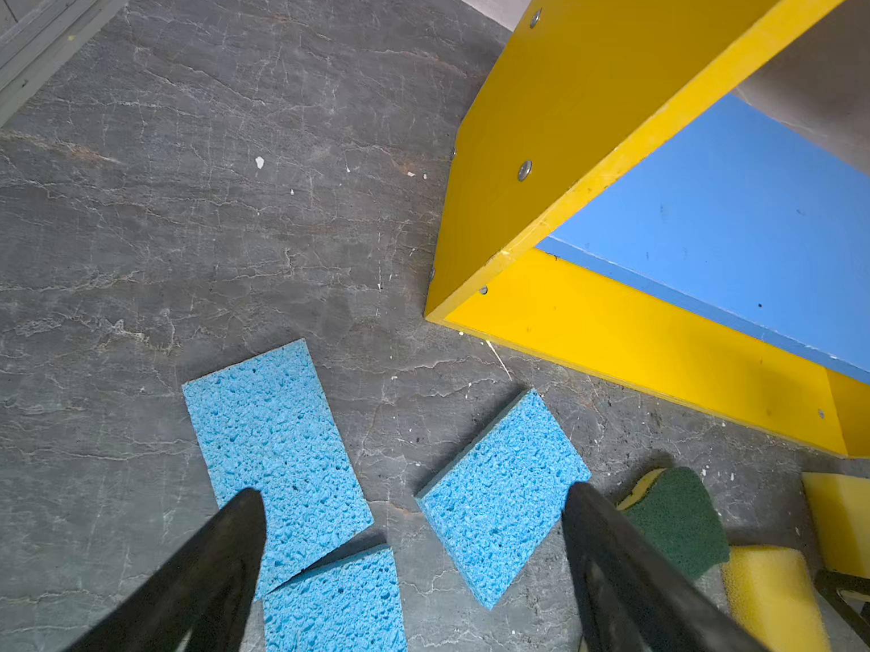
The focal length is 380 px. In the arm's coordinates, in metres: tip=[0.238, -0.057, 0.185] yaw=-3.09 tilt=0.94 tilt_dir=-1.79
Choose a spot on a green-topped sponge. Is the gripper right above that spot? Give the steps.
Green-topped sponge: at (669, 511)
Spot straight below the gripper: (326, 493)
Gap right in the image: about 0.267 m
Gap up in the image: about -0.016 m
Image right, in the arm's axes = (cos(yaw), sin(yaw)) = (cos(-3.09), sin(-3.09)) = (-0.999, -0.052)
Image up, in the arm's axes = (-sin(yaw), cos(yaw)) = (0.052, -0.999)
Move = gap right * image right + gap up * image up = 0.267 * (-0.999, -0.052) + (-0.016) * (0.052, -0.999) = (-0.268, 0.002) m
Target = tip + move = (0.238, -0.057) + (-0.268, 0.002) = (-0.030, -0.055) m
Length of the move = sqrt((-0.268)^2 + 0.002^2) = 0.268 m
Lined up (within 0.02 m)? 0.268 >= 0.02, so no
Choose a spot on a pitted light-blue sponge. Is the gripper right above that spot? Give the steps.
Pitted light-blue sponge: at (491, 503)
Spot straight below the gripper: (326, 493)
Gap right in the image: about 0.112 m
Gap up in the image: about -0.008 m
Image right, in the arm's axes = (cos(yaw), sin(yaw)) = (cos(-3.09), sin(-3.09)) = (-0.999, -0.052)
Image up, in the arm's axes = (-sin(yaw), cos(yaw)) = (0.052, -0.999)
Move = gap right * image right + gap up * image up = 0.112 * (-0.999, -0.052) + (-0.008) * (0.052, -0.999) = (-0.112, 0.002) m
Target = tip + move = (0.238, -0.057) + (-0.112, 0.002) = (0.126, -0.055) m
Length of the move = sqrt((-0.112)^2 + 0.002^2) = 0.112 m
Lined up (within 0.02 m)? 0.112 >= 0.02, so no
